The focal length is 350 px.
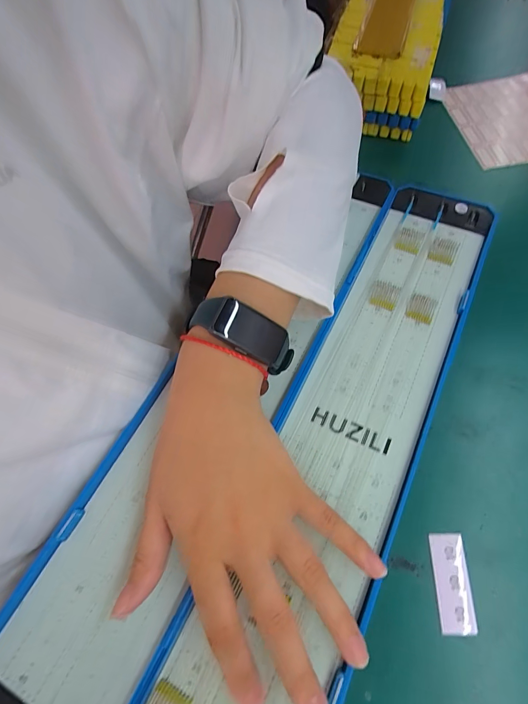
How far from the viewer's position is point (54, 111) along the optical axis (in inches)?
7.17

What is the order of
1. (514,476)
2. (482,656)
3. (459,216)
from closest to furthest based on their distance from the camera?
(482,656) → (514,476) → (459,216)

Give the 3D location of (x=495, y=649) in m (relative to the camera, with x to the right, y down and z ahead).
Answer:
(0.120, 0.153, 0.169)

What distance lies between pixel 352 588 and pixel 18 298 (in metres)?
0.230

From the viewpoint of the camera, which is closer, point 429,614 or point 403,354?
point 429,614

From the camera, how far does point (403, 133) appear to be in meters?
0.340

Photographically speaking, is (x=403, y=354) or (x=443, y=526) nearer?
(x=443, y=526)

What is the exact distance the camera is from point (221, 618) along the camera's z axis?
16.4 cm

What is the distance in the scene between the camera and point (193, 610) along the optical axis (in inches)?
7.43

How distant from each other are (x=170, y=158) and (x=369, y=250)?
0.518 feet

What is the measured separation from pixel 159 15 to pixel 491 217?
0.862ft

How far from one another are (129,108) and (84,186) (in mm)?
49

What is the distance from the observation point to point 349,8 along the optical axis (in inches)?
14.92

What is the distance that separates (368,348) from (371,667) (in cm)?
18.0

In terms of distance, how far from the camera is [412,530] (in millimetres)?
195

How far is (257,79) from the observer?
0.211m

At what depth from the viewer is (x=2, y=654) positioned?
19.8 cm

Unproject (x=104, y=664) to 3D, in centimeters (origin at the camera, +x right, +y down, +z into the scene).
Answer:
(-8.1, 16.3, 18.9)

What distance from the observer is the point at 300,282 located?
0.700 feet

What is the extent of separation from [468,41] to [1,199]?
2.248 feet

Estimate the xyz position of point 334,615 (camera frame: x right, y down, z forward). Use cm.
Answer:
(3.5, 12.6, 16.4)

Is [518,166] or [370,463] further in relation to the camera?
[518,166]

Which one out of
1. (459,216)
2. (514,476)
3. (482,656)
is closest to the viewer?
(482,656)
